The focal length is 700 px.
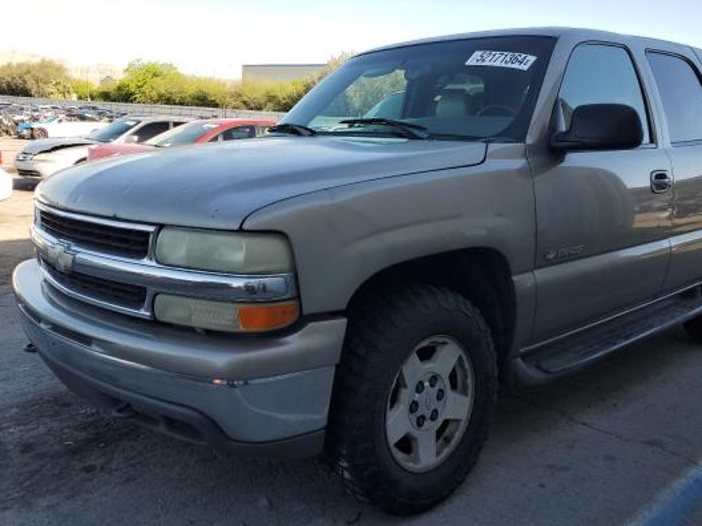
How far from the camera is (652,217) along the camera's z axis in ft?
11.7

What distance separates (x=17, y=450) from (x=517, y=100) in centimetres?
277

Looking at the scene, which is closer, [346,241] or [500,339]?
[346,241]

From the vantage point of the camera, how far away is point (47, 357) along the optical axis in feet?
8.95

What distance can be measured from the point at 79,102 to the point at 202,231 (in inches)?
2430

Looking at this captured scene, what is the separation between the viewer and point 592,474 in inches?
119

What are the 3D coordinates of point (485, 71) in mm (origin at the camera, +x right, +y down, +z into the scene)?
(642, -914, 3290)

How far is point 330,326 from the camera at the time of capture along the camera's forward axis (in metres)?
2.23

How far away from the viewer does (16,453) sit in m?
3.19

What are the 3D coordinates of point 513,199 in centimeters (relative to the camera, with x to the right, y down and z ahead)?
(66, -26, 280)

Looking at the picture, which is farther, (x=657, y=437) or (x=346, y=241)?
(x=657, y=437)

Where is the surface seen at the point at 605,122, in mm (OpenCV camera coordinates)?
(1048, -577, 2826)

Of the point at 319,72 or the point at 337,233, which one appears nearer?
the point at 337,233

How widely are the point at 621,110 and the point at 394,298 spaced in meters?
1.28

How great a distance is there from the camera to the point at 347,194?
2.29 metres

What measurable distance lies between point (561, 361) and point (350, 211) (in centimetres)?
149

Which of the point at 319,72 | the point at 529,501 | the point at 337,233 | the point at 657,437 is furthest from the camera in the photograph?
the point at 319,72

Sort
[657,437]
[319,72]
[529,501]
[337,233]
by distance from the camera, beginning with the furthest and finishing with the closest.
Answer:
1. [319,72]
2. [657,437]
3. [529,501]
4. [337,233]

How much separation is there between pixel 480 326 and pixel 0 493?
2.05 meters

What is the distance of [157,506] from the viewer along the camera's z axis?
2789 mm

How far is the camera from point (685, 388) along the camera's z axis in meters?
4.07

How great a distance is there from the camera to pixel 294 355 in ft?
7.09

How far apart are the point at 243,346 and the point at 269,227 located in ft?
1.22
